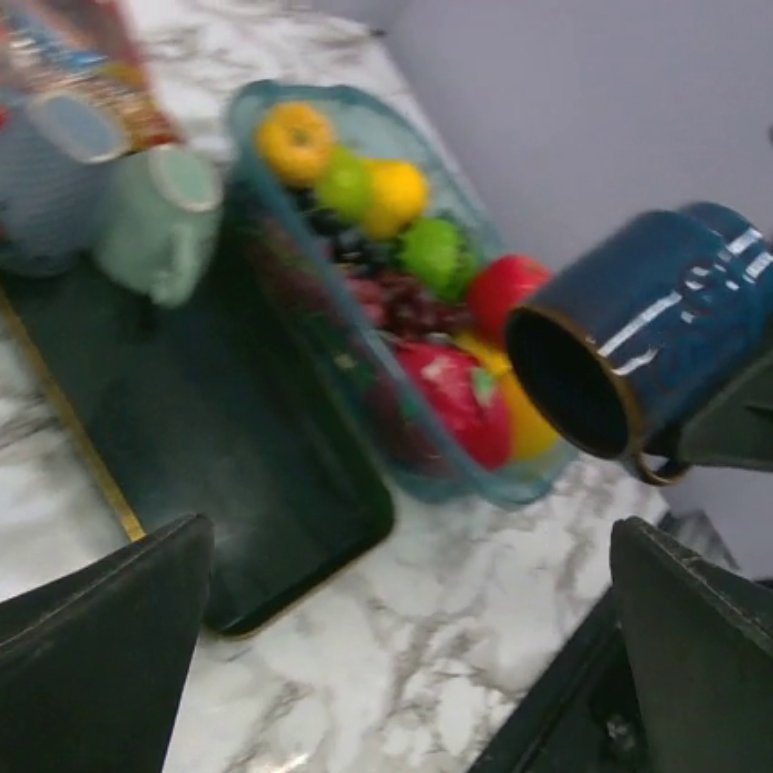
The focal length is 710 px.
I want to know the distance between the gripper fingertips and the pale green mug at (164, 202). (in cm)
35.1 cm
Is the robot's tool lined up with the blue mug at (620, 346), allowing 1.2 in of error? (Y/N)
N
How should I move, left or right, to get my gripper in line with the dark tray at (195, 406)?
Left
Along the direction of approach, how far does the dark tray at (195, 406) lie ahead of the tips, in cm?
21.6 cm
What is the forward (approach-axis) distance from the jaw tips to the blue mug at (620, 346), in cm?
7.4 cm
